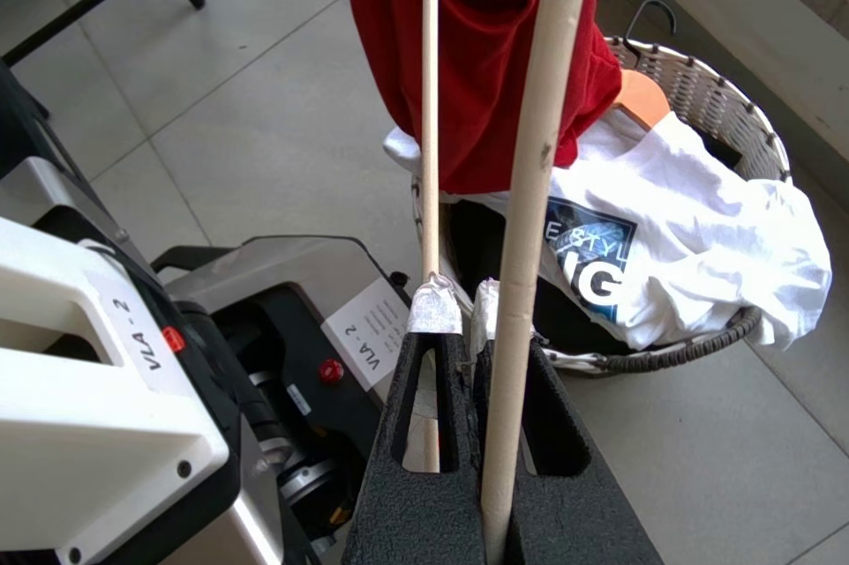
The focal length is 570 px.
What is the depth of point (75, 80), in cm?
121.2
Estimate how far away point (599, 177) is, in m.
0.573
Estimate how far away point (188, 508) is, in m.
0.364
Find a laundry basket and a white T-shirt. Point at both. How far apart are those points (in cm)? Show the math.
Laundry basket: at (714, 107), depth ≈ 59.3 cm
White T-shirt: at (686, 243), depth ≈ 53.3 cm
Offset across the image ≈ 16.3 cm
Depth offset = 59.3 - 53.3 = 6.0 cm
Distance = √(offset across the image² + depth offset²) = √(16.3² + 6.0²) = 17.4 cm
